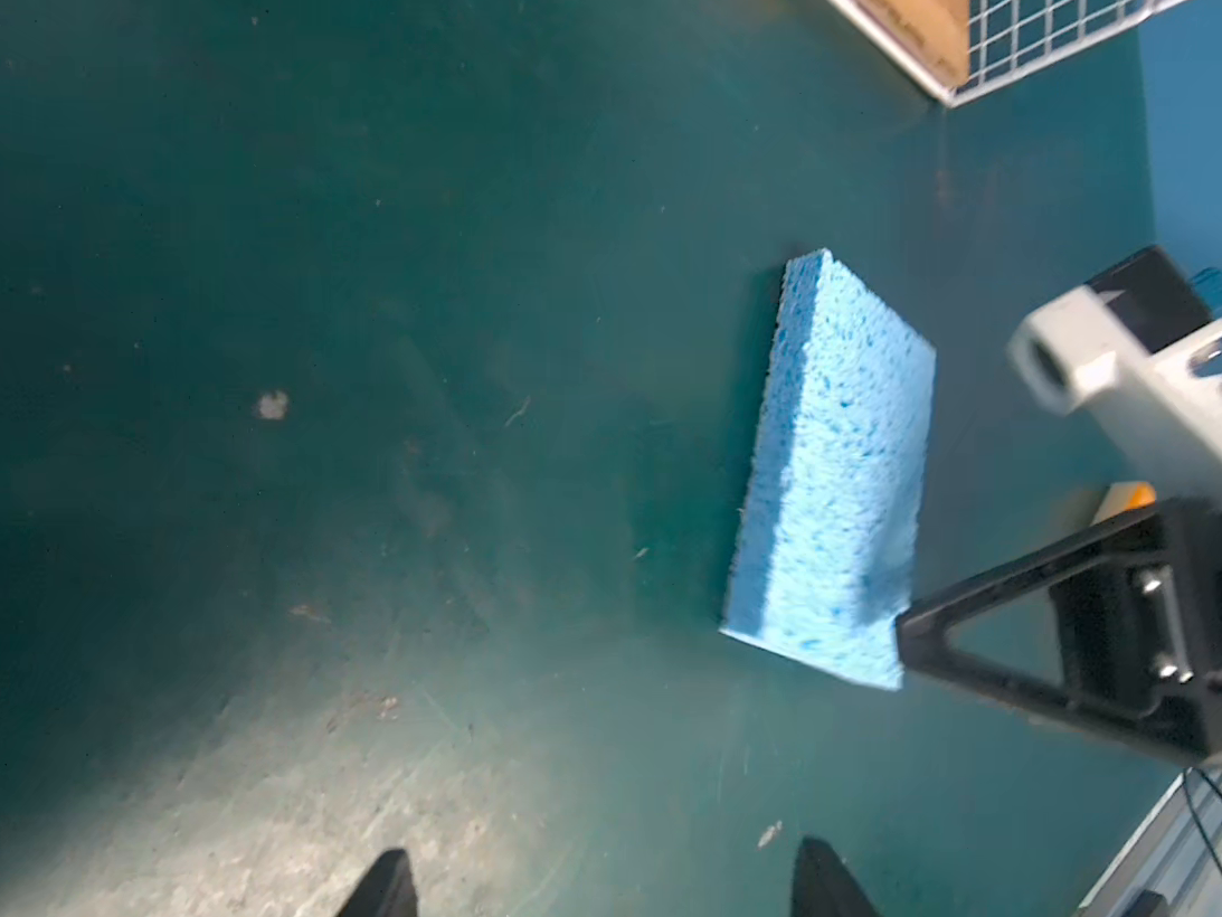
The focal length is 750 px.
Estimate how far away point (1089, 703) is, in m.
0.21
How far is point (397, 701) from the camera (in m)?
0.16
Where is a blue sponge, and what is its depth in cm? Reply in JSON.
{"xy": [823, 563], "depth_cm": 23.5}
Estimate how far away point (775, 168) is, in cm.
25.2
